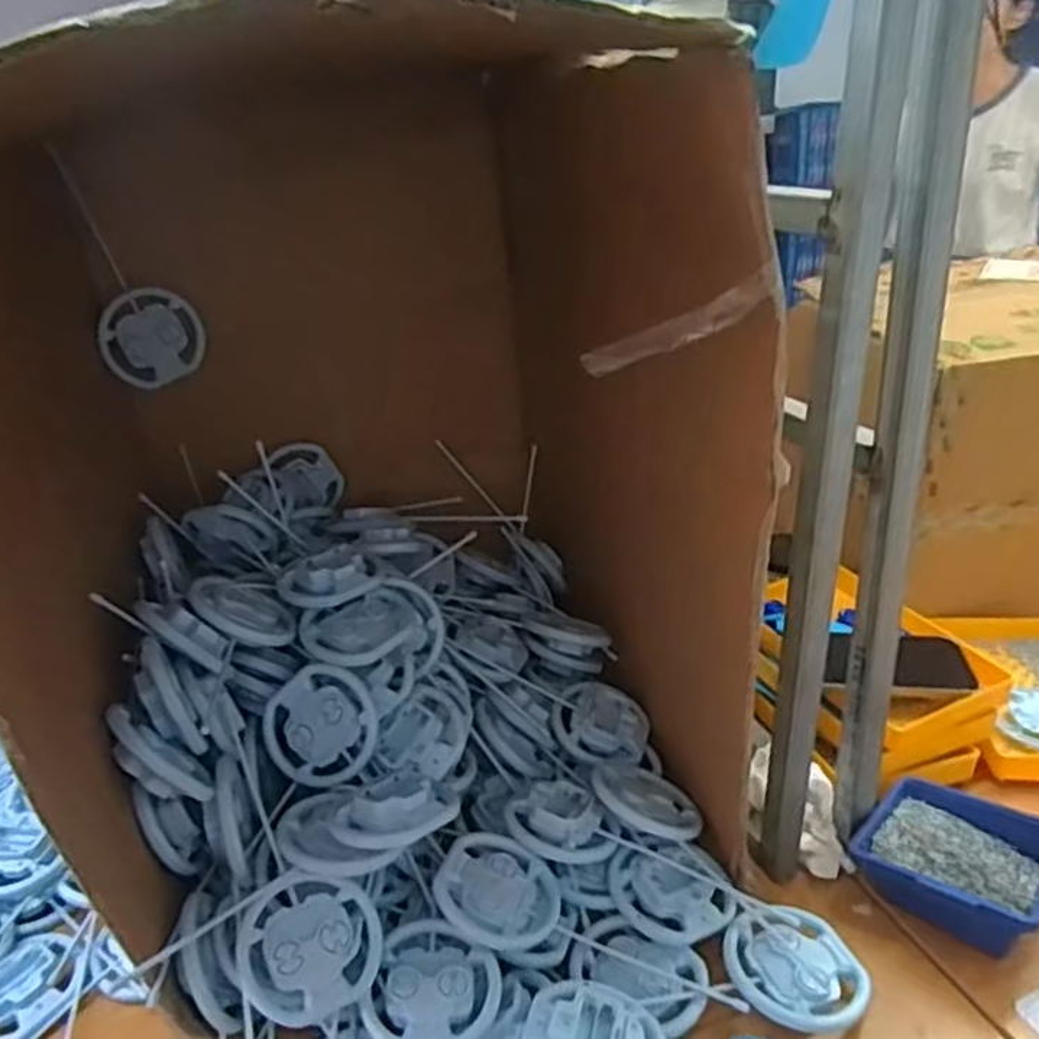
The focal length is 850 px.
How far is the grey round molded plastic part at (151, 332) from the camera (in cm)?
96.0
